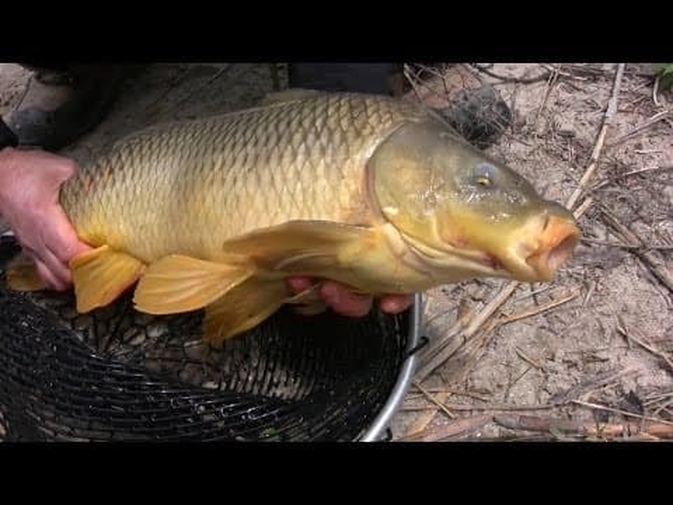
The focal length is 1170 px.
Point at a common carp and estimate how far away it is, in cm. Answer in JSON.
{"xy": [299, 212], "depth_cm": 96.8}
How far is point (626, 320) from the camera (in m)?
1.247
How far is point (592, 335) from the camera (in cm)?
123.9
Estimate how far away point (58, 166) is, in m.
1.205
